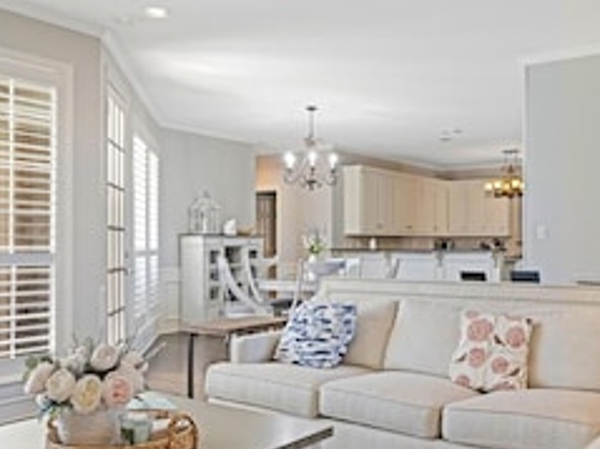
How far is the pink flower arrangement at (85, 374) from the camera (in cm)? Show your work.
Edges: (23, 381), (144, 376)
Physical size ~ 36.8 cm
Size in pixels = sqrt((144 - 23)**2 + (381 - 376)**2) = 121 px
Focal length ~ 680 px
Distance from the camera = focal length * physical size / size in pixels = 680 * 36.8 / 121 = 206.8 cm
